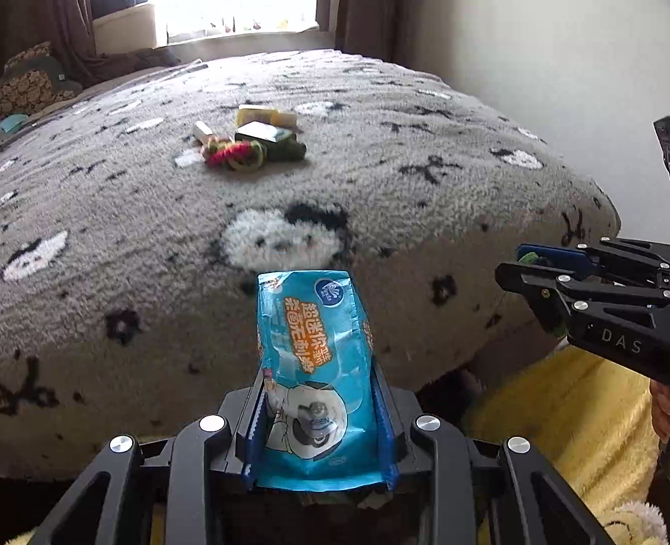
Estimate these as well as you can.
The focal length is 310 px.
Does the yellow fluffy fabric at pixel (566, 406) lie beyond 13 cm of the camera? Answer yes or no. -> Yes.
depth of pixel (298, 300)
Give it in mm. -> 123 mm.
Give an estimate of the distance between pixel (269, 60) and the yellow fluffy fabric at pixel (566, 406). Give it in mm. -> 1320 mm.
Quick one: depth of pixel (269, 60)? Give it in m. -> 0.972 m.
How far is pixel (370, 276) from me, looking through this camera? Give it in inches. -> 8.8 in.
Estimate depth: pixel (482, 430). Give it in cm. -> 40.5 cm.
